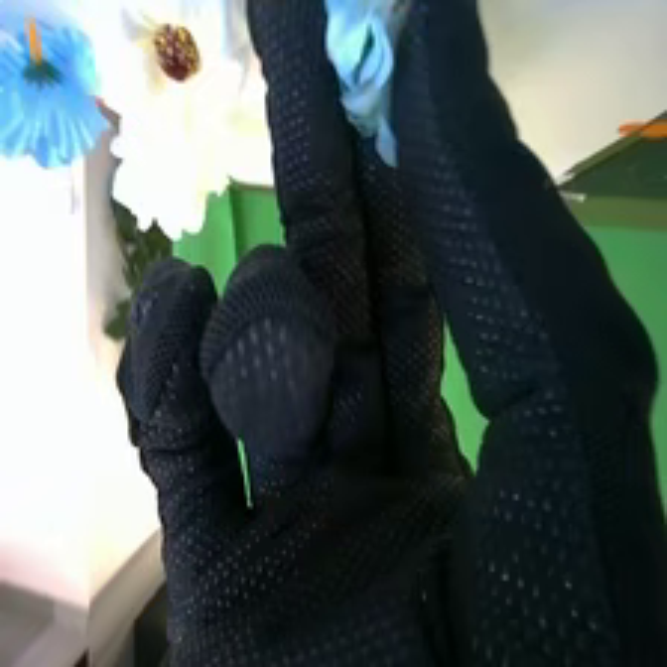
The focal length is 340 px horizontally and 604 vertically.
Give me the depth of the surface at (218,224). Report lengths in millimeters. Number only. 710
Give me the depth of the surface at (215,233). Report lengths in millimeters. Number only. 711
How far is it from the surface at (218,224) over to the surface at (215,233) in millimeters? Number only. 12
